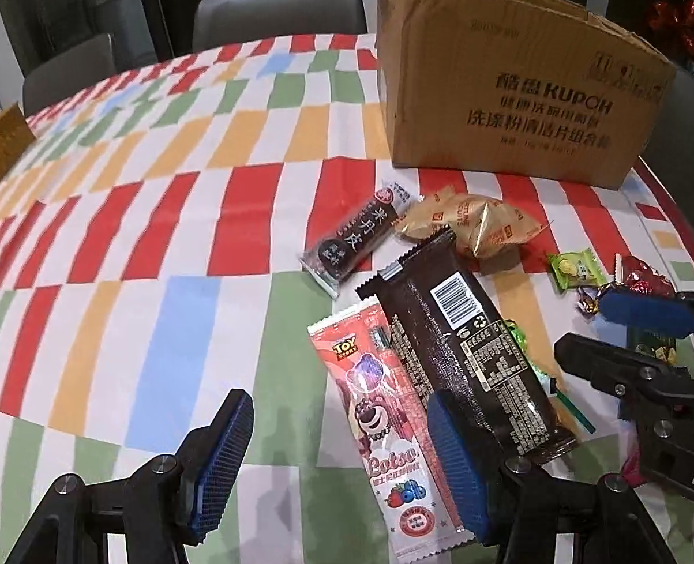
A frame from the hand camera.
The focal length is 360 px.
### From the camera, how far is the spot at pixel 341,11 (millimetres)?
The depth is 583 mm.

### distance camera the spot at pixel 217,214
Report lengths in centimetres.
Looks like 24.4 cm.

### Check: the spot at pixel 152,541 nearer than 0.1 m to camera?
yep

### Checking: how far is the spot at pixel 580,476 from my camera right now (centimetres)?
Roughly 13.2 cm.

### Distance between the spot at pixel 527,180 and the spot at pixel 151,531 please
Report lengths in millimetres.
I'd say 318 mm.

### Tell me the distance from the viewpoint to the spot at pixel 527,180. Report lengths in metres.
0.264 m from the camera.

